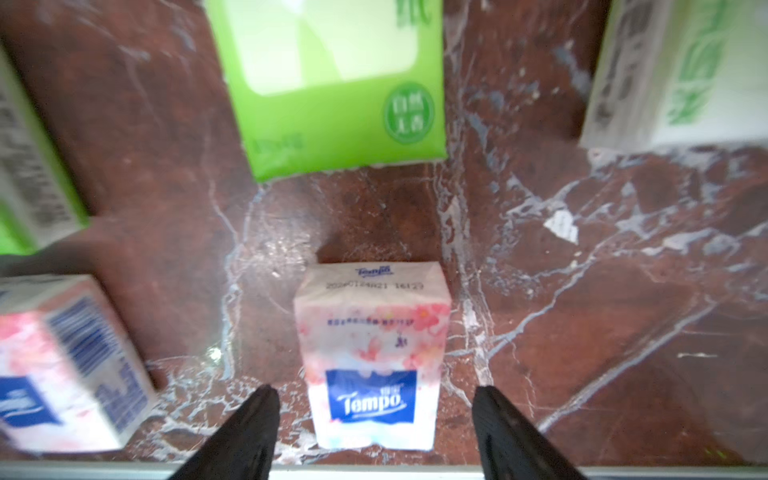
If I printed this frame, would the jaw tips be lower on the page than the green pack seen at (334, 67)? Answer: Yes.
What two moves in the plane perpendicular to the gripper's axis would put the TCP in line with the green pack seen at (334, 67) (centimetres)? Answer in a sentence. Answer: Aligning the claw with the green pack seen at (334, 67) in the gripper frame takes 1.0 centimetres left and 9.3 centimetres up.
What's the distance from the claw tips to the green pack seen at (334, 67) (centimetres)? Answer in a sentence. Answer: The green pack seen at (334, 67) sits 9.4 centimetres from the gripper's fingertips.
